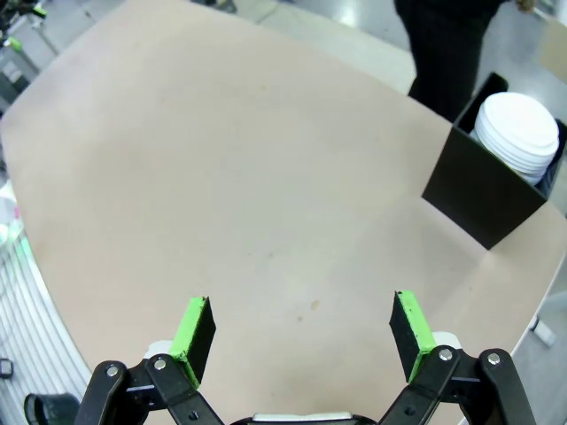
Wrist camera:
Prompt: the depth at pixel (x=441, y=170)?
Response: roughly 0.305 meters

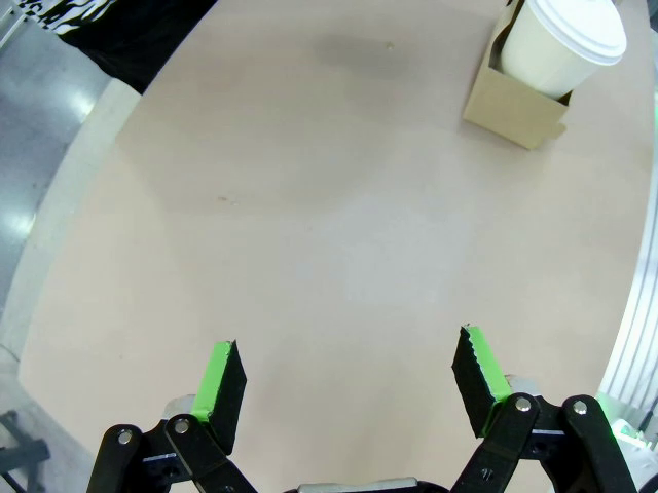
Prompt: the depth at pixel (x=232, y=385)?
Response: roughly 0.123 meters

